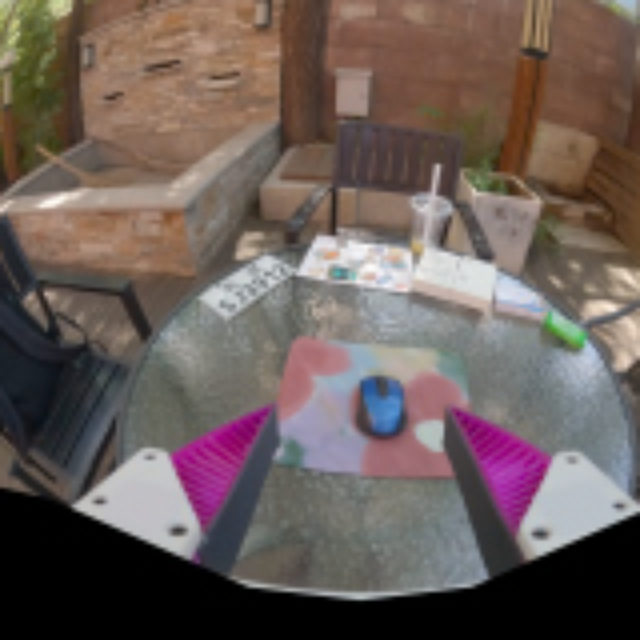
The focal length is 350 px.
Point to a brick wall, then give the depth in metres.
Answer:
(194,58), 2.460 metres

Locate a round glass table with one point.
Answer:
(194,390)

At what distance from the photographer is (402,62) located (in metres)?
2.513

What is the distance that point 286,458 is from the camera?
393 millimetres

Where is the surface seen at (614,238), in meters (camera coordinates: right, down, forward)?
(2.735, -0.699, 2.343)

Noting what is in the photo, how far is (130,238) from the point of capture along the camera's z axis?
68.08 inches

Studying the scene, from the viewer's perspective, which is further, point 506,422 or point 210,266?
point 210,266

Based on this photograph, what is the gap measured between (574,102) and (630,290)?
2.145 meters

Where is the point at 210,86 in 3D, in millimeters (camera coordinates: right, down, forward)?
(-1130, -2168, 2668)

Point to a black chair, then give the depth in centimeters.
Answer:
(82, 414), 71.7 centimeters

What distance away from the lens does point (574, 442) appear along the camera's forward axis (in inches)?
14.68

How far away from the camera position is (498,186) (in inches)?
67.39

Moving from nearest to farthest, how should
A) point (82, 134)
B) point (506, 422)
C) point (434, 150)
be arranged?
point (506, 422)
point (434, 150)
point (82, 134)

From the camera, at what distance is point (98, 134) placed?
302.0 cm

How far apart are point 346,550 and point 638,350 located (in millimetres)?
2104

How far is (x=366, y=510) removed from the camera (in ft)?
1.128

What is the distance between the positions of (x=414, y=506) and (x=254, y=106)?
3.348 m

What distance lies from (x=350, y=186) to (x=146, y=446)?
1163 millimetres

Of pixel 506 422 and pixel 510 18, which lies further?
pixel 510 18

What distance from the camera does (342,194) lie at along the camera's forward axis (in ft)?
7.387
